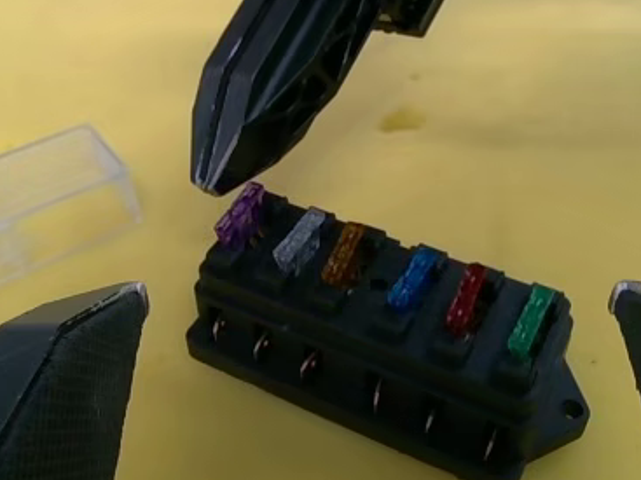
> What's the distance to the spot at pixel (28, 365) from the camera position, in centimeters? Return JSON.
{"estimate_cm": 7.0}
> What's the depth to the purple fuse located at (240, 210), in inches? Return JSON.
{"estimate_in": 7.1}
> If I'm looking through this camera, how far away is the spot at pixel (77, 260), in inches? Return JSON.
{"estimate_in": 8.5}
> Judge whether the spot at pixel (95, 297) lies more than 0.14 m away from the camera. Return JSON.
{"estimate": false}
